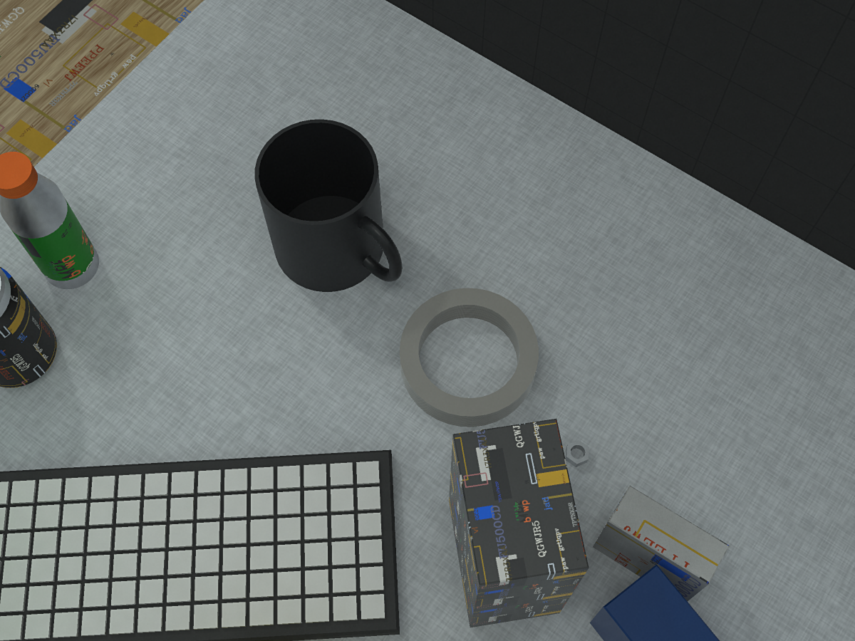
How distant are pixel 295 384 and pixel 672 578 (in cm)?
30.9

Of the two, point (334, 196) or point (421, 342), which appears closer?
point (421, 342)

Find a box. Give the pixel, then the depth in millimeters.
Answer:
(514, 522), 628 millimeters

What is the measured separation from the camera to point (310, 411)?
822mm

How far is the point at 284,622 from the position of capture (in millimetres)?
741

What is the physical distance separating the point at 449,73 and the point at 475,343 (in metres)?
0.257

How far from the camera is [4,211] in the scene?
2.523 ft

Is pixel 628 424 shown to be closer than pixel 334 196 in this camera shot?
Yes

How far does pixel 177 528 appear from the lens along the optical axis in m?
0.768

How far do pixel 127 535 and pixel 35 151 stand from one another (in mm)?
1446

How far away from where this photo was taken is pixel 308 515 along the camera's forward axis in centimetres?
77.5

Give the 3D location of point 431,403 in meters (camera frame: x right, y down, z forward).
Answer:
(0.003, 0.061, 0.799)

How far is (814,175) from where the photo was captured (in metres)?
0.812

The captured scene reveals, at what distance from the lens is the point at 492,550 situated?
0.622 m

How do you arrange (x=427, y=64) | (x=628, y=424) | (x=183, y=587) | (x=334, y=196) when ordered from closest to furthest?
1. (x=183, y=587)
2. (x=628, y=424)
3. (x=334, y=196)
4. (x=427, y=64)

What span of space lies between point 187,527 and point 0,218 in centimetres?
31.7

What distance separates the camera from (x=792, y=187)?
83.8cm

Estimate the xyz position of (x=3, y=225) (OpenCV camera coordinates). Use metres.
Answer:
(-0.346, -0.078, 0.888)
